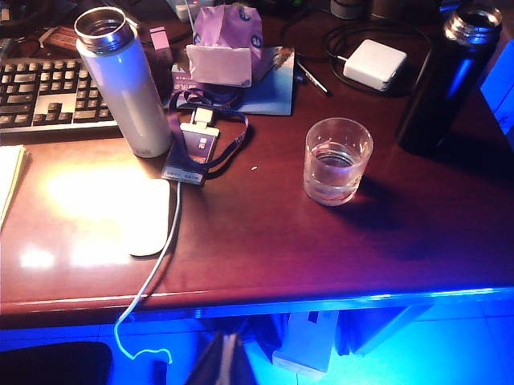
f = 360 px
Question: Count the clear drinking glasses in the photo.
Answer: One

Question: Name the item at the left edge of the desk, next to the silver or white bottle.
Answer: A black keyboard

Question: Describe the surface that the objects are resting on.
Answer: A glossy reddish-brown desk

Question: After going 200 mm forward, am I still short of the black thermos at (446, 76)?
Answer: Yes.

